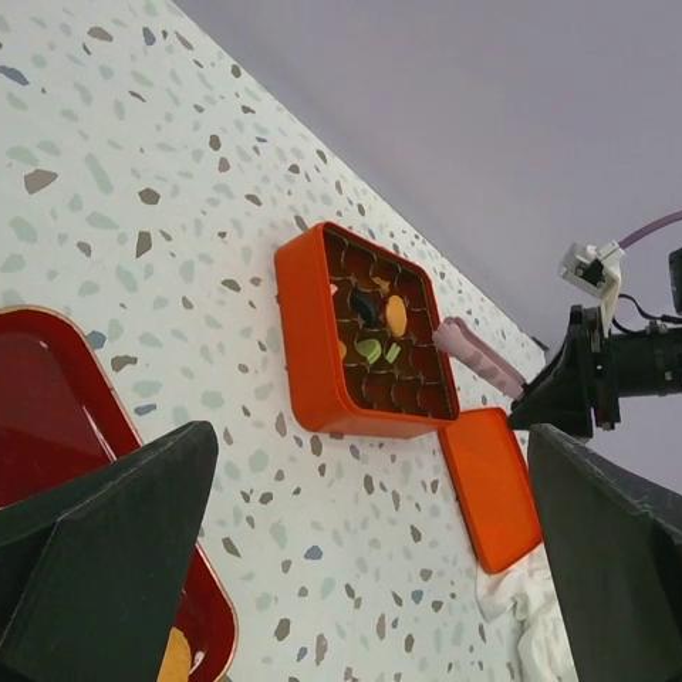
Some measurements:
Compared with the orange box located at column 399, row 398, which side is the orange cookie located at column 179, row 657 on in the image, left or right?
left

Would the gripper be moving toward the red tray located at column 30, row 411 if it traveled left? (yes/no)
Yes

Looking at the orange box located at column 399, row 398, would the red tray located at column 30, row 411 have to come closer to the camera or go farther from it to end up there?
farther

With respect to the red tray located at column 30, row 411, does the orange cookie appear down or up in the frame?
down

